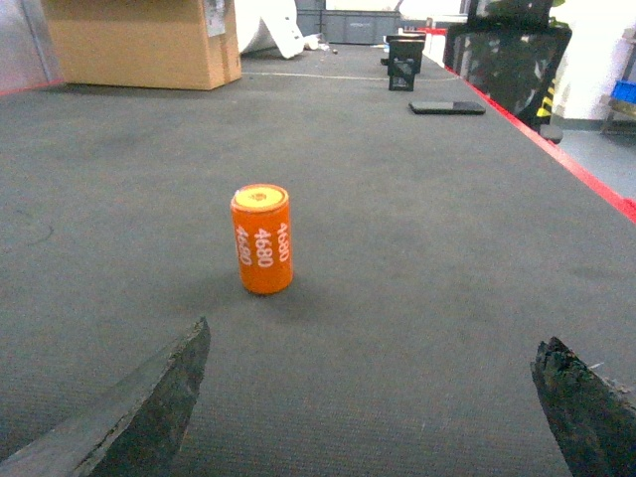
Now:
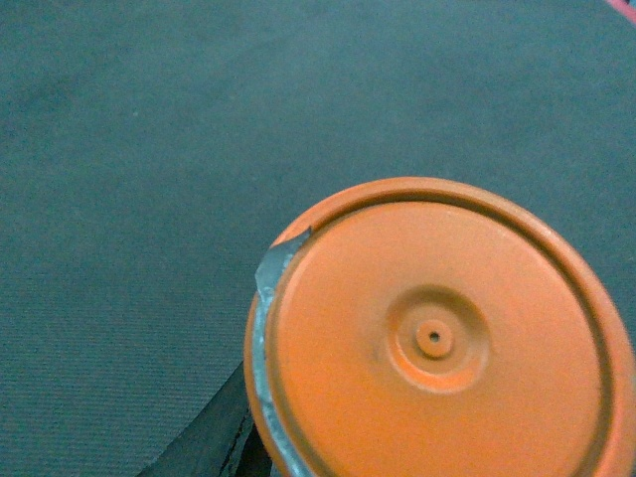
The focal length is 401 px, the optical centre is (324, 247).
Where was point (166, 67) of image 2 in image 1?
[203, 134]
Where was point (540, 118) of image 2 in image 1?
[443, 170]
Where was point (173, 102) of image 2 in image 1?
[205, 149]
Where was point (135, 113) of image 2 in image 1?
[179, 153]
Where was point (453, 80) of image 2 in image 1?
[393, 151]
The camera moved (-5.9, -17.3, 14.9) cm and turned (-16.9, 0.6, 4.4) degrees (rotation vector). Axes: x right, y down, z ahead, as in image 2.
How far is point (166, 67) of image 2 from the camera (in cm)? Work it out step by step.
In image 1: (203, 134)
Lens distortion: small
Without the rotation = (203, 134) rotated by (16.9, -0.6, -4.4) degrees = (167, 2)
Shift in y = 2 - 67 = -65 px
Pixels from centre = 2 - 247 = -245 px
Depth = (focal length * move down - pixels from centre * move ahead) / shift = (401 * (-17.3) - (-245) * 14.9) / (-65) = (-6937.3 - (-3650.5)) / (-65) = -3286.8 / (-65) = 50.6 cm
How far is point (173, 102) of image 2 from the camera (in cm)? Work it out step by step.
In image 1: (205, 149)
Lens distortion: small
Without the rotation = (205, 149) rotated by (16.9, -0.6, -4.4) degrees = (172, 21)
Shift in y = 21 - 102 = -81 px
Pixels from centre = 21 - 247 = -226 px
Depth = (focal length * move down - pixels from centre * move ahead) / shift = (401 * (-17.3) - (-226) * 14.9) / (-81) = (-6937.3 - (-3367.4)) / (-81) = -3569.9 / (-81) = 44.1 cm
